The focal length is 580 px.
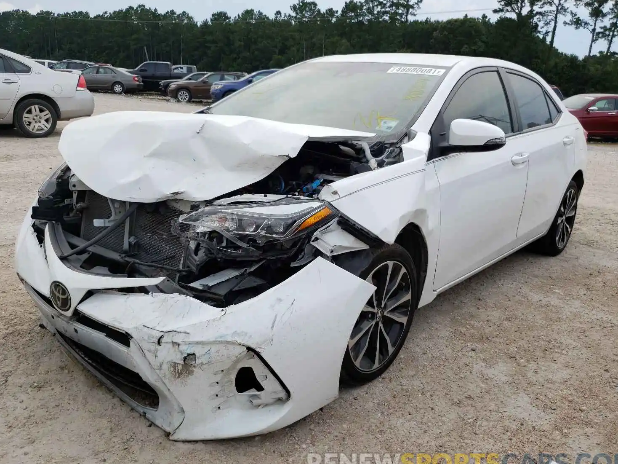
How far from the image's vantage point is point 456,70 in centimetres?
368

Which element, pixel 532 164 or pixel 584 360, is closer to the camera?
pixel 584 360

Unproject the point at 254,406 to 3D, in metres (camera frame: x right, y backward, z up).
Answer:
(-0.23, -2.40, -0.73)

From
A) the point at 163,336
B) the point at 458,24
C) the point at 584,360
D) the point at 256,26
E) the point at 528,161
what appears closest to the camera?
the point at 163,336

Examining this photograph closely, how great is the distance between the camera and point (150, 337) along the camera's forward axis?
227 cm

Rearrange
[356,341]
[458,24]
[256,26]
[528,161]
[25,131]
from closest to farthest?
[356,341]
[528,161]
[25,131]
[458,24]
[256,26]

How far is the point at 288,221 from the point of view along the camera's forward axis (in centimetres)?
241

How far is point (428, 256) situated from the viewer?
3195 mm

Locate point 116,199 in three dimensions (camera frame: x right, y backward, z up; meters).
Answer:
(-0.88, -2.64, 0.15)

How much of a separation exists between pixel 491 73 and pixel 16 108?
29.8 ft

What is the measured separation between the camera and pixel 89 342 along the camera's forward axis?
254cm

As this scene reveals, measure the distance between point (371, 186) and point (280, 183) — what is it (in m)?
0.50

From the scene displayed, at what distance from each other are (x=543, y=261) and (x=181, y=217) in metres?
3.71

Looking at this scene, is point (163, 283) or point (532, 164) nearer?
point (163, 283)

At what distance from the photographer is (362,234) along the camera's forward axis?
263cm

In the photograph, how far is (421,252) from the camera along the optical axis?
3.16 metres

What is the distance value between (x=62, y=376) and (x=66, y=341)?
9.0 inches

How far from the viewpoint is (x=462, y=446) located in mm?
2583

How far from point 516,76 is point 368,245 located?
8.23 ft

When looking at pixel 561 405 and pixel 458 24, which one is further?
pixel 458 24

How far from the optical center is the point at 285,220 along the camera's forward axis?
2410 millimetres

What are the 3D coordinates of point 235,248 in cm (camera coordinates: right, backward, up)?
(-31, -244, -7)

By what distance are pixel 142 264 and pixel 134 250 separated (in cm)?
17
